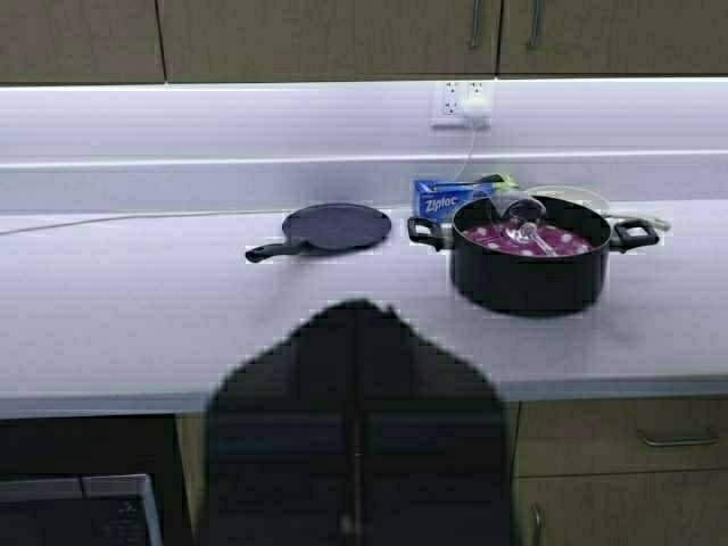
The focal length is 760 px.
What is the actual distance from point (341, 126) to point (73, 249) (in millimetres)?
507

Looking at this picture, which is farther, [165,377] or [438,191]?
[438,191]

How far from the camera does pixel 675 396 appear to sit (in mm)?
962

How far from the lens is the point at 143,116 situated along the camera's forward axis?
1.326 metres

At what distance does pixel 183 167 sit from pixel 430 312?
0.561m

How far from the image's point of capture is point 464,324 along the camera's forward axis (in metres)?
1.047

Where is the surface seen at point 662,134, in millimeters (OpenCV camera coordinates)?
(549, -289, 1398)

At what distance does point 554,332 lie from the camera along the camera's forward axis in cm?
103.0

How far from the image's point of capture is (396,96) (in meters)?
1.335

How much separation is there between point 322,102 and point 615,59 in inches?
20.53

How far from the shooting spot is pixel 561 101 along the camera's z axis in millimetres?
1358

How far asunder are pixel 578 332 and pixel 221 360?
47.9 cm

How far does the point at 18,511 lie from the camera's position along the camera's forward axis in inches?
41.32

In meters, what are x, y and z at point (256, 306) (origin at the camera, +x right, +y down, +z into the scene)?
(-0.157, 0.022, 1.092)

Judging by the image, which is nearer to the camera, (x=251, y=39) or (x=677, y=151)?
(x=251, y=39)

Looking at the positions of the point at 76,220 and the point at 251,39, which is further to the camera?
the point at 76,220

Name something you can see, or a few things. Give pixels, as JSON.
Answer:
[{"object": "Ziploc box", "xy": [449, 201]}]

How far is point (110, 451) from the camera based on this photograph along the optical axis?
3.283ft
